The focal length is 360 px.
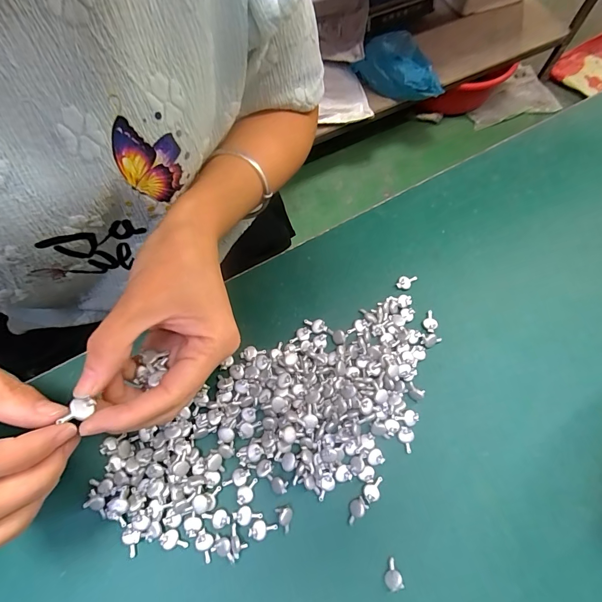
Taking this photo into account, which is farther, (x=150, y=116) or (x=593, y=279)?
(x=593, y=279)

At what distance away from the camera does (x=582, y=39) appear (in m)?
1.640

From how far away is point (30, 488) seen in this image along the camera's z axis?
0.152 m

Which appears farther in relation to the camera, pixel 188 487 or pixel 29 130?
pixel 188 487

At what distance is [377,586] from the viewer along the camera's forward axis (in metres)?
0.222

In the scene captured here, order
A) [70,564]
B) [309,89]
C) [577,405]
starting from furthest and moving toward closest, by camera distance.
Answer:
[309,89], [577,405], [70,564]

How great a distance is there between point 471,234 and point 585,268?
4.06 inches

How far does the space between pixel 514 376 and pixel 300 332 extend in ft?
0.546

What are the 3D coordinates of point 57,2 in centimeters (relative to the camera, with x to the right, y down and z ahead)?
(-10.9, -13.3, 16.3)

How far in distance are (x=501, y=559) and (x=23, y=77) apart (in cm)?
37.7

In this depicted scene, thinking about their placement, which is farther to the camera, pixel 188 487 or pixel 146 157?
pixel 188 487

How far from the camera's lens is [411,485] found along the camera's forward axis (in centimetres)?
24.4

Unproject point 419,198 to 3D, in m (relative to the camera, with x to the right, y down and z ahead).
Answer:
(0.110, -0.095, 0.338)

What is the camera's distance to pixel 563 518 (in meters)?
0.239

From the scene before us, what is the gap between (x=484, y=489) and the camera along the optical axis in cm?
24.5

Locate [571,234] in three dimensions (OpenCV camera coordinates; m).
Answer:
(0.247, -0.061, 0.333)

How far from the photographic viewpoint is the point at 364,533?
0.232 metres

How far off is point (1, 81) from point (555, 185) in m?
0.428

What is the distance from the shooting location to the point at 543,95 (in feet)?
4.724

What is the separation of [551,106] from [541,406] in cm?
164.6

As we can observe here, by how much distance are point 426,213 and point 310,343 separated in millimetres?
165

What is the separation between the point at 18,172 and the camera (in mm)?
185

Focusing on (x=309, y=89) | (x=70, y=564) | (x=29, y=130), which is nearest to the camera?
(x=29, y=130)
